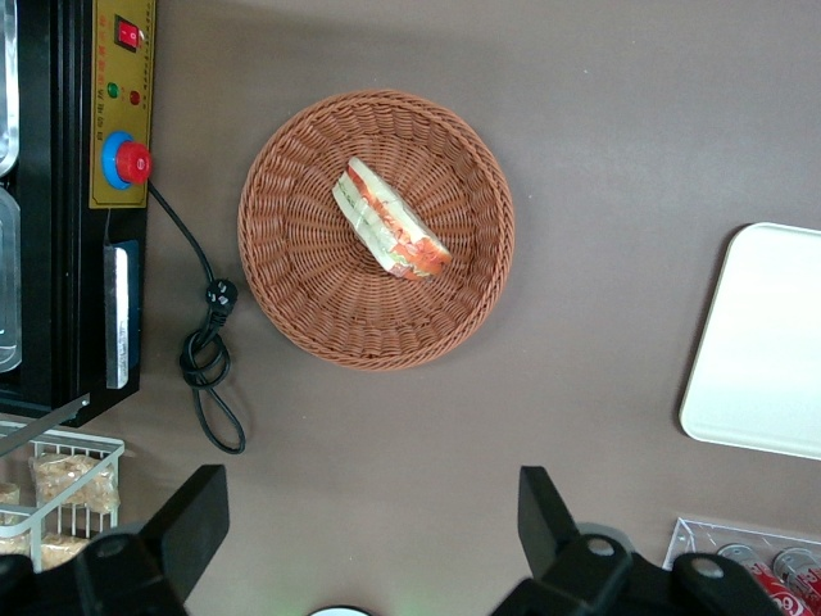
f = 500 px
Q1. The sandwich's position minus the fingertip position, in camera axes x forward, y left, z up, units of inches: what is it?
A1. (11.7, 0.4, 5.0)

